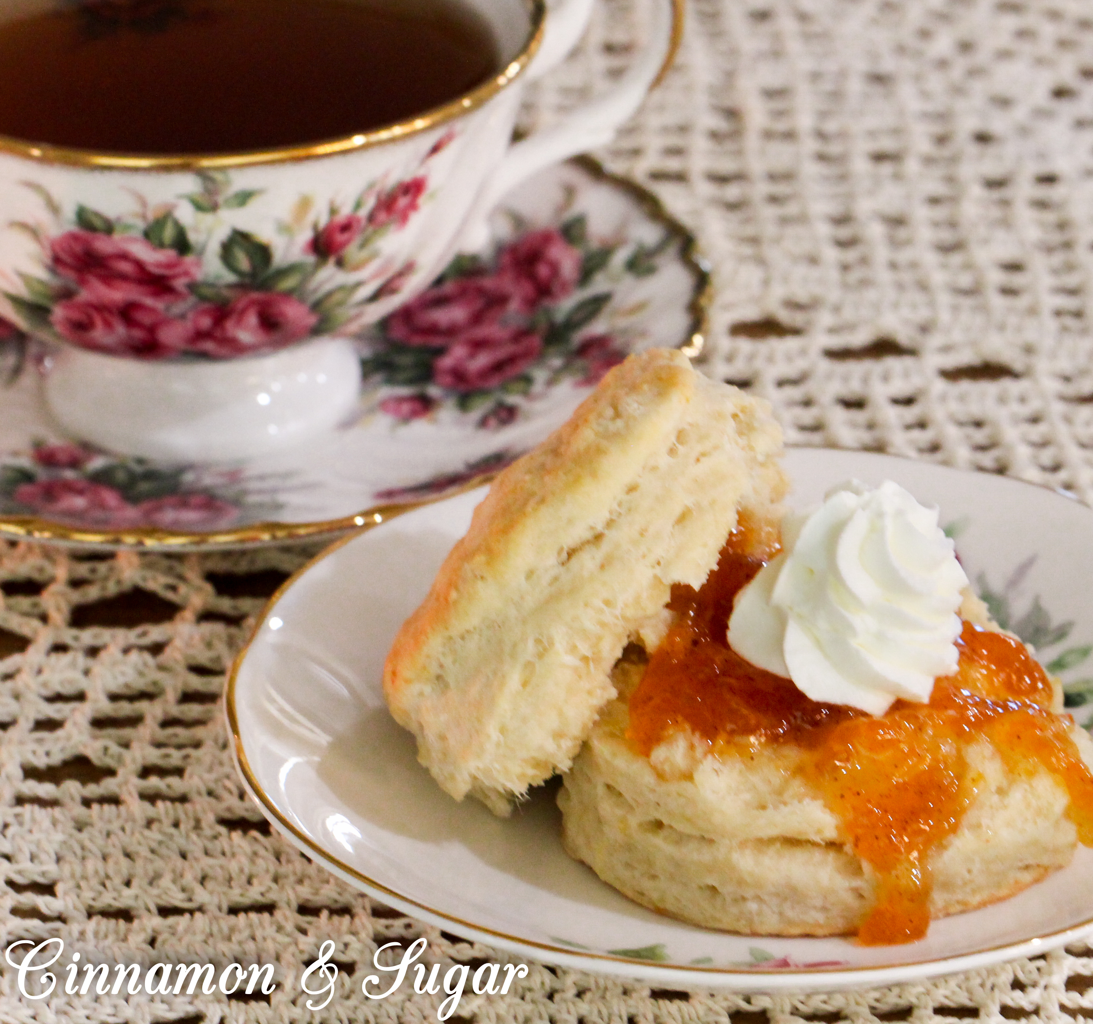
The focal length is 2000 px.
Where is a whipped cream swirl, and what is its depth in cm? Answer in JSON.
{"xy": [856, 601], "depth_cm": 24.6}
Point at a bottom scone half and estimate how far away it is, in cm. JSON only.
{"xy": [781, 831], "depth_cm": 23.4}
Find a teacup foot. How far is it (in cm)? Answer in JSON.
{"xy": [204, 400], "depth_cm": 32.6}
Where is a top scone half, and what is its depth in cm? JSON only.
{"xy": [577, 573], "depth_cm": 24.1}
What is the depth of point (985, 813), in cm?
23.5
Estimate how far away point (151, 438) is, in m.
0.32
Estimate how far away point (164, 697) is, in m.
0.29
